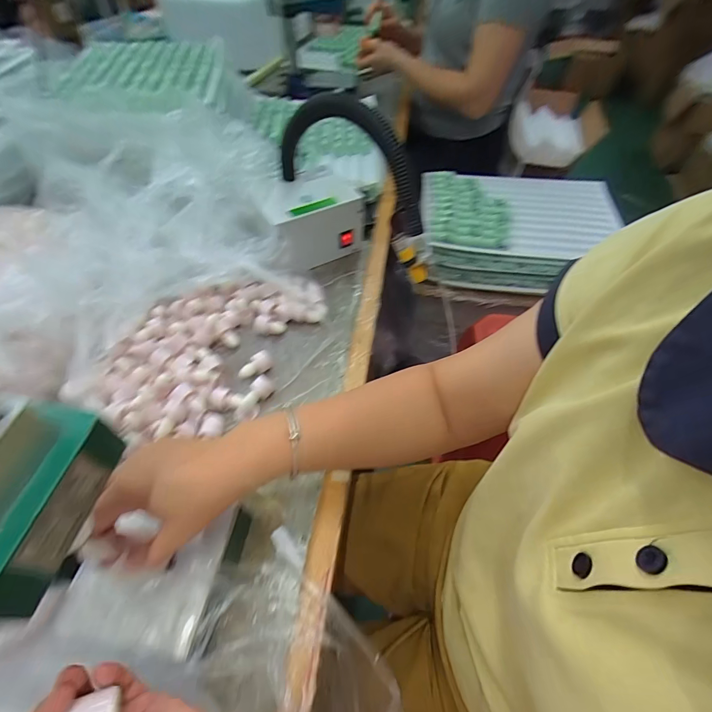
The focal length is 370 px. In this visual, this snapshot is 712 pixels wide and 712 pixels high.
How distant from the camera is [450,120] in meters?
0.95

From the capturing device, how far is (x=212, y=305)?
557 millimetres

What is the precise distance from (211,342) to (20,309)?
0.22 meters

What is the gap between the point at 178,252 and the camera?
534 millimetres

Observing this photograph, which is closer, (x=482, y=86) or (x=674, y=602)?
(x=674, y=602)

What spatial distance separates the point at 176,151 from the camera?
59.7 cm

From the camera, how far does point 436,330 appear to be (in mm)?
1036

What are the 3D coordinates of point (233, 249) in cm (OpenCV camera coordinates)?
(-18.3, -16.0, 56.0)

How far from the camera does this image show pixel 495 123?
102.8cm

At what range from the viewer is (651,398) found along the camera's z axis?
0.17m

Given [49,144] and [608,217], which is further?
[608,217]

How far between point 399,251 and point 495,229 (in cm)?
45.8

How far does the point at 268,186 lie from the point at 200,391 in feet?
1.13

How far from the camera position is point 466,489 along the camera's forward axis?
462 millimetres

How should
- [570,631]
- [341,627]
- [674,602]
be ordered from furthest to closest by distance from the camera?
[341,627], [570,631], [674,602]

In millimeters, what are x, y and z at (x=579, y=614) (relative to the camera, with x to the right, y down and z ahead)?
(111, 128, 185)

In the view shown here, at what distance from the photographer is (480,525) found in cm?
31.7

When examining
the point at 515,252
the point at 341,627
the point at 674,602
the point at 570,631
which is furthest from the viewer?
the point at 515,252

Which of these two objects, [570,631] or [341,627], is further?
[341,627]

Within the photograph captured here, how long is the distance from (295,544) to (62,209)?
1.808 ft

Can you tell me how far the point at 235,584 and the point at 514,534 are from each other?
231 mm

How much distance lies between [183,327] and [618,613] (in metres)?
0.52

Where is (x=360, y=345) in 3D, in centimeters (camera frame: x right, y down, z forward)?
(0.6, -1.4, 51.7)
